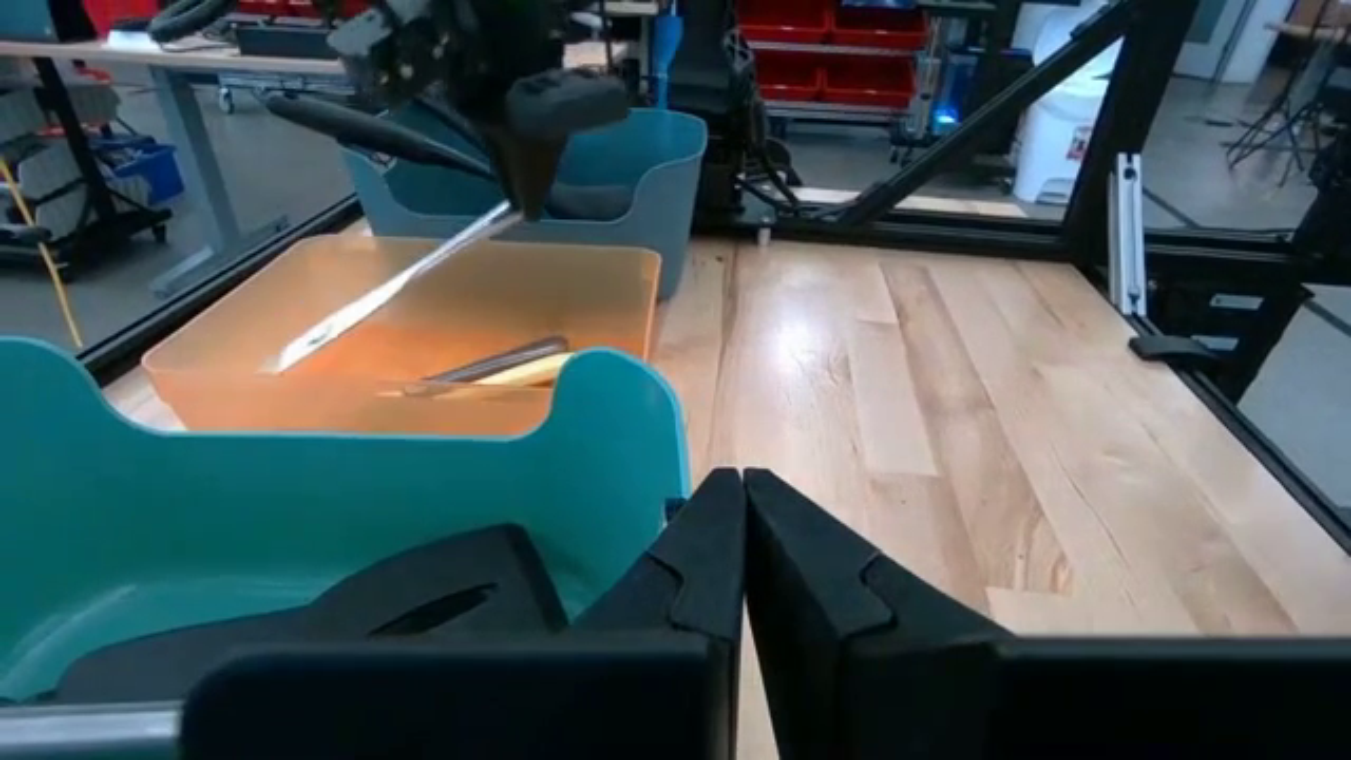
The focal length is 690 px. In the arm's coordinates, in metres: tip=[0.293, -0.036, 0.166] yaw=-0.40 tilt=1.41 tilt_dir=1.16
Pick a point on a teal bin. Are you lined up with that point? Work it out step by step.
Teal bin: pixel (317, 497)
Spot straight below the gripper: below the picture
Gap right in the picture ≈ -0.157 m
Gap up in the picture ≈ 0.141 m
Picture right, in the arm's axes = (cos(yaw), sin(yaw)) = (cos(-0.40), sin(-0.40)) = (0.921, -0.389)
Picture up, in the arm's axes = (-sin(yaw), cos(yaw)) = (0.389, 0.921)
Move = gap right * picture right + gap up * picture up = -0.157 * (0.921, -0.389) + 0.141 * (0.389, 0.921) = (-0.090, 0.191) m
Goal = tip + move = (0.293, -0.036) + (-0.090, 0.191) = (0.203, 0.155) m
Distance to move = sqrt((-0.090)^2 + 0.191^2) = 0.211 m
Lined up (within 0.02 m)? 0.211 >= 0.02, so no
